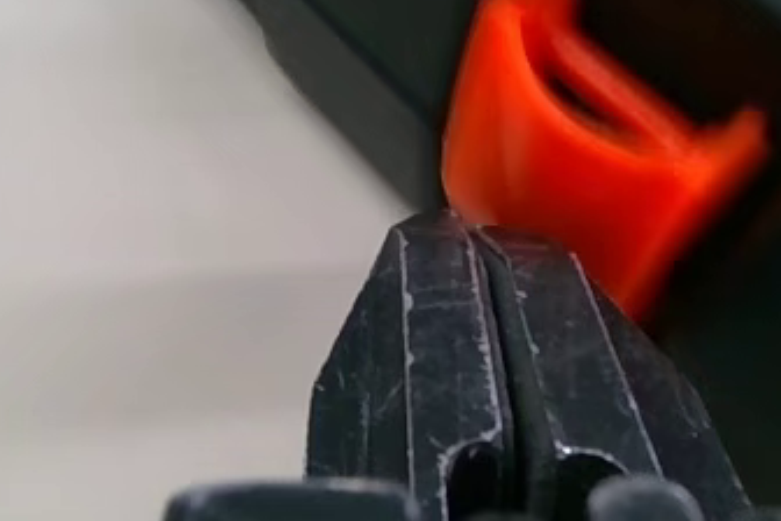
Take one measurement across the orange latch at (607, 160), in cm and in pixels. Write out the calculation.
Actual size ≈ 3.0 cm
Endpoints: (465, 52), (705, 235)
Apparent size = sqrt((705 - 465)^2 + (235 - 52)^2) = 302 px
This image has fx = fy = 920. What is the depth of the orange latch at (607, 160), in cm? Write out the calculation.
Distance = focal length * actual size / apparent size = 920 * 3.0 / 302 = 9.1 cm
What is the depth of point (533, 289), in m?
0.078
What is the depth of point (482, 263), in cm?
8.3
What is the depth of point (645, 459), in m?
0.061
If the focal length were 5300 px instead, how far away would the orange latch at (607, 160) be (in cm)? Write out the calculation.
Distance = focal length * actual size / apparent size = 5300 * 3.0 / 302 = 52.6 cm
